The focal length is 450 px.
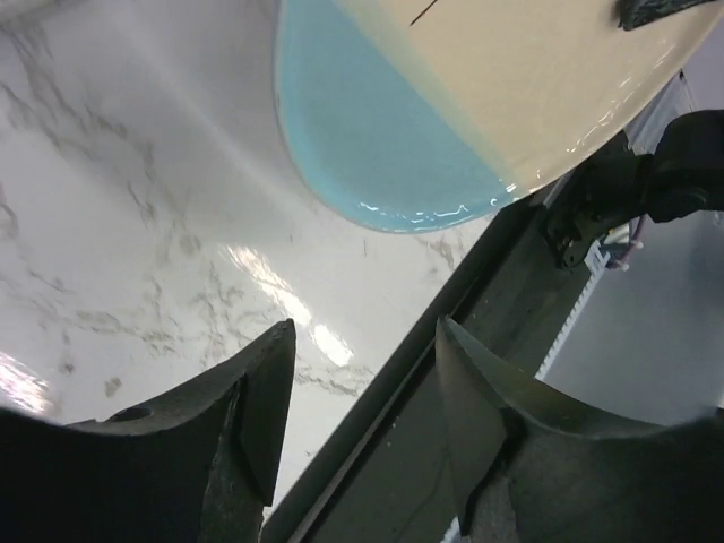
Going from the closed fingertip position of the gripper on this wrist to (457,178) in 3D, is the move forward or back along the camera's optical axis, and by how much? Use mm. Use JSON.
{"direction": "forward", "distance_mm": 88}

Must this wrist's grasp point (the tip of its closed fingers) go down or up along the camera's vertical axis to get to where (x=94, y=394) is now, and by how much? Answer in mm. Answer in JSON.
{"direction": "down", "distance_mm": 50}

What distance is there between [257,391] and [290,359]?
1.56 inches

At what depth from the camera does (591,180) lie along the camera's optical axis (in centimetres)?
47.8

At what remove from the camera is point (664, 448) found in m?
0.040

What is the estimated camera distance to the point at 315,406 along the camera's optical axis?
324 millimetres

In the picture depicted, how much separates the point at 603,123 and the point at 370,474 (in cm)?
29.2

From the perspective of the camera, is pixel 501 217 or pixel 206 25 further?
pixel 501 217

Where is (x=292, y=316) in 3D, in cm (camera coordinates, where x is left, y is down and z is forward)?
(5.4, 3.1, 31.4)

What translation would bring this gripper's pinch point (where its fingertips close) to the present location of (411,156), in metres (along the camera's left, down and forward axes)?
(-0.022, -0.074, 0.062)

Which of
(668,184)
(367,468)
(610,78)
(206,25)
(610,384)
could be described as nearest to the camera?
(610,78)

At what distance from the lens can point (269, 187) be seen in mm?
305

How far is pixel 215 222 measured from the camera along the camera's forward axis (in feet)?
0.935

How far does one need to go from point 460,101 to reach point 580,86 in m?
0.069

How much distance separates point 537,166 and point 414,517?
0.966ft

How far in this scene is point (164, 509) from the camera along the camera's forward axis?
6.1cm

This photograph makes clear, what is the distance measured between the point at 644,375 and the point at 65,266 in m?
0.637

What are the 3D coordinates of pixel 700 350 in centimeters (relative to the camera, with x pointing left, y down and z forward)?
(-50.3, 11.7, 66.3)

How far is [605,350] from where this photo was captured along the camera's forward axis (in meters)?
0.525

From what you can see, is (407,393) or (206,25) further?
(407,393)

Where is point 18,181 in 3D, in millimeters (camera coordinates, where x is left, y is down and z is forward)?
(184, -48, 230)

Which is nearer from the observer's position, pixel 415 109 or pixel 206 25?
pixel 415 109

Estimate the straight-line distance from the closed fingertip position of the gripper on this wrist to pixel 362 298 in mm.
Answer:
197

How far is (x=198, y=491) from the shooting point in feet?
0.222

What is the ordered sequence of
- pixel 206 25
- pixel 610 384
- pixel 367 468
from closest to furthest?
pixel 206 25 → pixel 367 468 → pixel 610 384

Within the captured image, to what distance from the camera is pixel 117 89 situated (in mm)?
254

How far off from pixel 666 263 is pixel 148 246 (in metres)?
0.643
